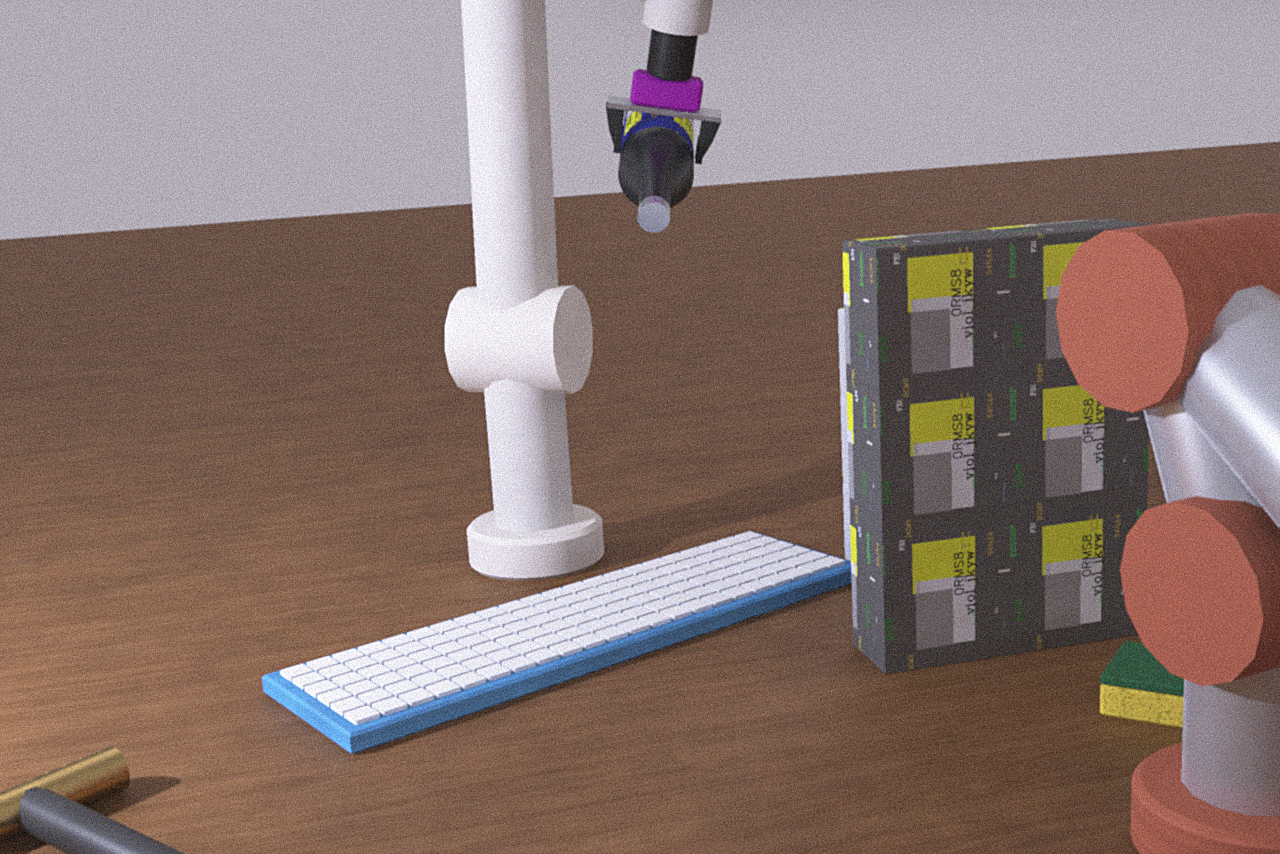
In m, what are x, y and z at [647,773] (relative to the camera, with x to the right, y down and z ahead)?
(0.004, 0.198, 0.843)

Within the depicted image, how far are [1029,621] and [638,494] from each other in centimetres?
51.3

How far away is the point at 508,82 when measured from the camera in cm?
112.9

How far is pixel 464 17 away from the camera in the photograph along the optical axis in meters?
1.140

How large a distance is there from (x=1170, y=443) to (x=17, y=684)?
2.567 feet

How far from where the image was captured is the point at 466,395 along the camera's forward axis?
1929 millimetres

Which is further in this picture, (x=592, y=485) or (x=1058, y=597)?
(x=592, y=485)

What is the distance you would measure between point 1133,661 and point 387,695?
0.459m

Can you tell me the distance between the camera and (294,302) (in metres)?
2.931

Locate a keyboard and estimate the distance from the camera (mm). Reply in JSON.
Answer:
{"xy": [548, 638], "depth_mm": 1013}

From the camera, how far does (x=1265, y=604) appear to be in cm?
63.8

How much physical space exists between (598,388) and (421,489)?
1.592 ft

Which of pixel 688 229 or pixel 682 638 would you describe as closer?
pixel 682 638

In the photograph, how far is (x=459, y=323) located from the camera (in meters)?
1.167

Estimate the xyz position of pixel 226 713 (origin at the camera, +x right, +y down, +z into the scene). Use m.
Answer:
(-0.269, 0.186, 0.962)

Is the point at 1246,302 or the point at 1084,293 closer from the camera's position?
the point at 1246,302

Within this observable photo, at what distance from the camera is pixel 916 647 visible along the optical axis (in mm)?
962

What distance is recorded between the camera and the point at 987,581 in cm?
96.4
